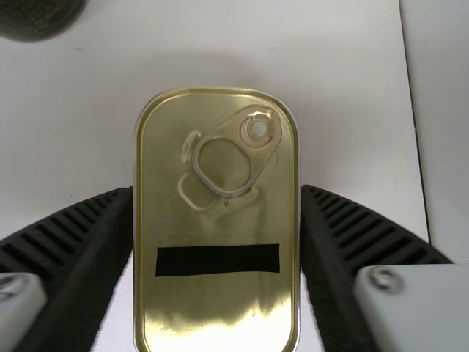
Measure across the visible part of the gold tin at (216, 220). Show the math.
Actual size ≈ 5.3 cm
Edge pixels: (134, 220), (298, 220)
Apparent size = 298 - 134 = 164 px
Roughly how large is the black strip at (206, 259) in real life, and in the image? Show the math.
Actual size ≈ 3.9 cm
Edge pixels: (156, 262), (278, 257)
Apparent size = √((278 - 156)² + (262 - 257)²) = 122 px
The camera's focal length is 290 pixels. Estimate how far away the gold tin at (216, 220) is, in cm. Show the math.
Depth = focal length · actual size / apparent size = 290 · 5.3 / 164 = 9.4 cm
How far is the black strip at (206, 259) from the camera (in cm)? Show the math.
Depth = focal length · actual size / apparent size = 290 · 3.9 / 122 = 9.3 cm
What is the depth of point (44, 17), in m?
0.120
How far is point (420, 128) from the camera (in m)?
0.141
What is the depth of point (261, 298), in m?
0.093
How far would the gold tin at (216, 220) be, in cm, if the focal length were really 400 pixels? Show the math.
Depth = focal length · actual size / apparent size = 400 · 5.3 / 164 = 12.9 cm
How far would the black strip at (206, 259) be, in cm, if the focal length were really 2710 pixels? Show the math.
Depth = focal length · actual size / apparent size = 2710 · 3.9 / 122 = 86.6 cm
